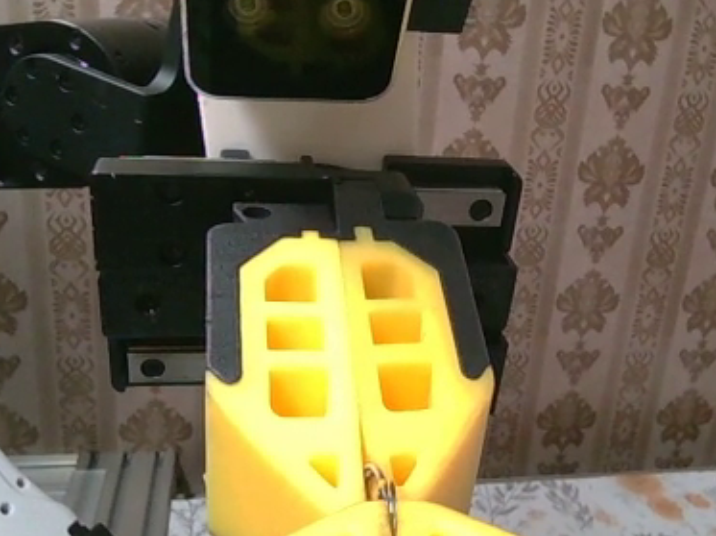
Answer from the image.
the surface at (37, 221) depth (centimeters):
64.1
the surface at (18, 377) observed depth (centimeters):
68.9
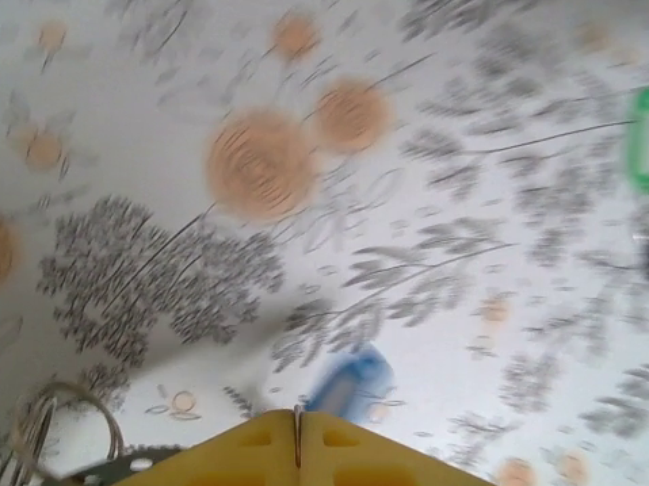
the surface at (504, 183) depth (centimeters):
22.6
the surface at (369, 83) observed depth (centimeters):
21.4
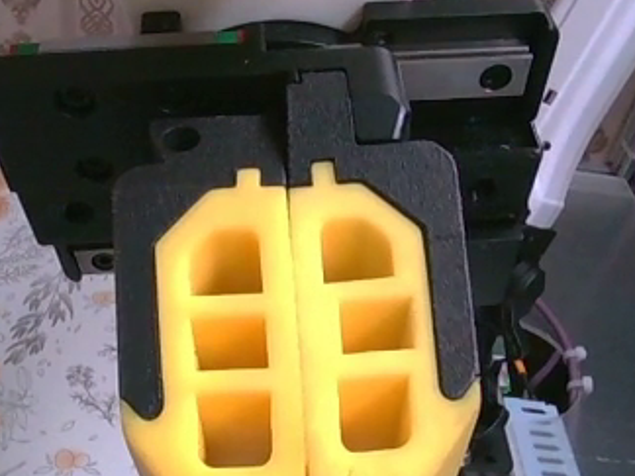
the surface at (261, 65) depth (centimeters):
12.7
the surface at (545, 122) observed depth (centimeters):
43.2
